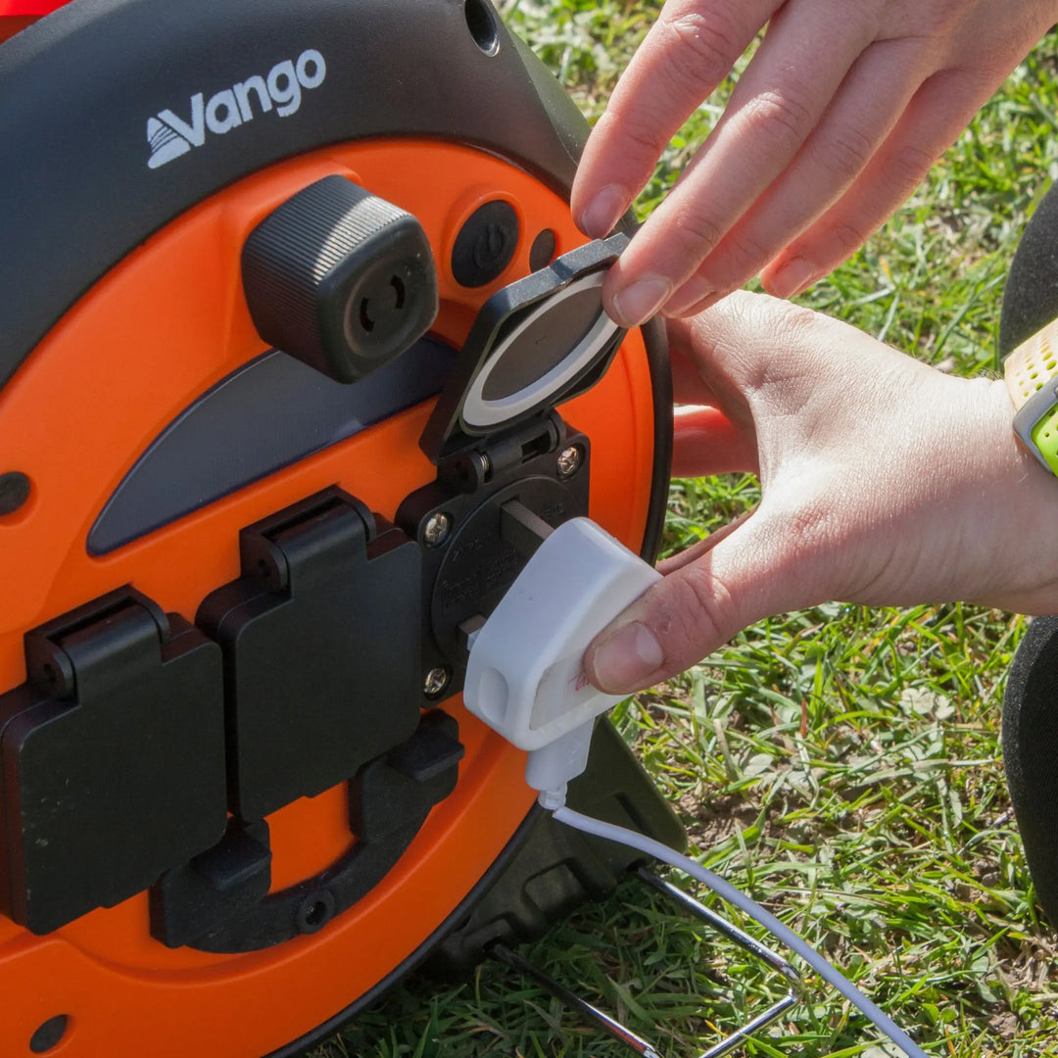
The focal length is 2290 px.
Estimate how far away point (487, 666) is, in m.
0.573
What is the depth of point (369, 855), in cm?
59.9
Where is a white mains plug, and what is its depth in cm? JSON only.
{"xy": [553, 649], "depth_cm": 56.4}
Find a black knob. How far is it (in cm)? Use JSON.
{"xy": [340, 279], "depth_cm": 48.5}
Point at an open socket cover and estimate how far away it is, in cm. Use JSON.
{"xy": [529, 351], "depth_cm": 55.8}
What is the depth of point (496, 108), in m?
0.537
